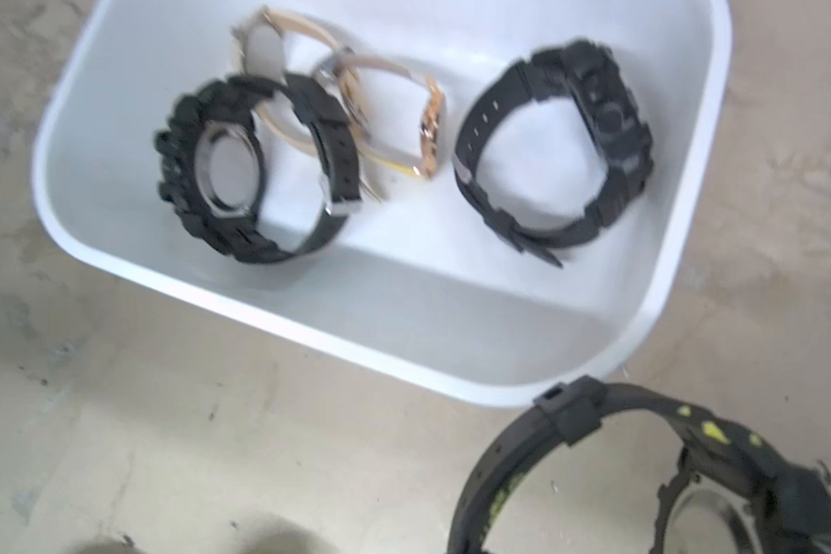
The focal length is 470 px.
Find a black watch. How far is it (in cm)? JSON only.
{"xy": [575, 72], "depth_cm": 17.6}
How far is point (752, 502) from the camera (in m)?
0.104
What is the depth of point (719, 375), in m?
0.192
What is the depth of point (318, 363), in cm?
22.3
